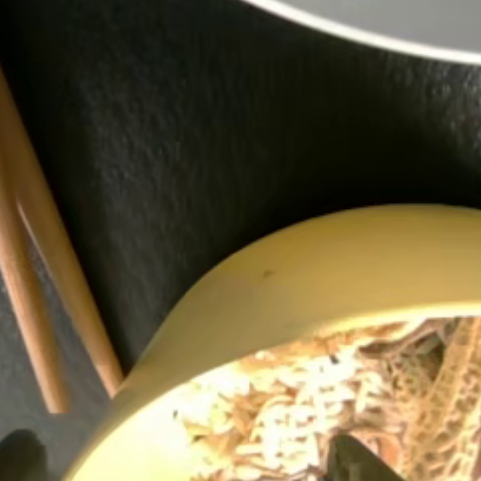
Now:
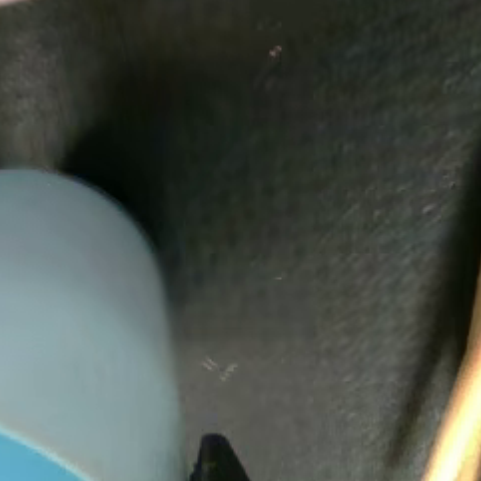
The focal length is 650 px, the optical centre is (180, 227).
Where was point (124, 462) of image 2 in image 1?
moved
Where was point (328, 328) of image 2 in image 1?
out of view
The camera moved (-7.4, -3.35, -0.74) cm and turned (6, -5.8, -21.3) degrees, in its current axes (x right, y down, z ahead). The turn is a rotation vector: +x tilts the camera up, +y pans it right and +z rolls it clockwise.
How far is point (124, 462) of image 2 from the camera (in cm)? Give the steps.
Match in image 1: it moved, so can't triangulate
Depth by eye ≈ 7.0 cm
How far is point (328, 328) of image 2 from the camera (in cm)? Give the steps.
Match in image 1: out of view, so can't triangulate
Depth by eye ≈ 14.1 cm
